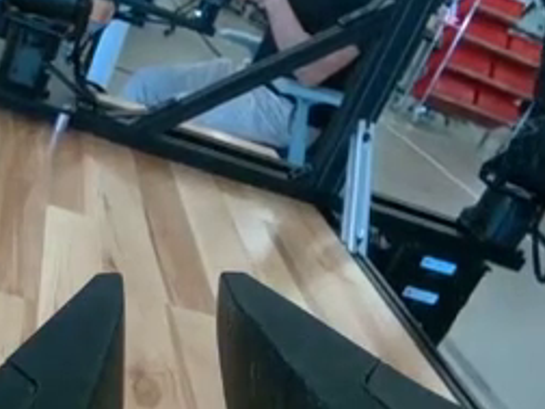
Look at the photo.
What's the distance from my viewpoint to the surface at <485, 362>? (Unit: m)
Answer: About 2.945 metres from the camera.
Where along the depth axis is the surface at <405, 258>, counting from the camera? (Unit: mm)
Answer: Depth: 885 millimetres.
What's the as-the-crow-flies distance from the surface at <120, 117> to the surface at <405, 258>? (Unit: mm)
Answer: Looks like 378 millimetres.
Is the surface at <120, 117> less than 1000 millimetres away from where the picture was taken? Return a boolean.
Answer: true
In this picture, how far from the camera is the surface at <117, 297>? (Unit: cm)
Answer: Looks like 9.4 centimetres.
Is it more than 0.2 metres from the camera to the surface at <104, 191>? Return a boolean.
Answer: true
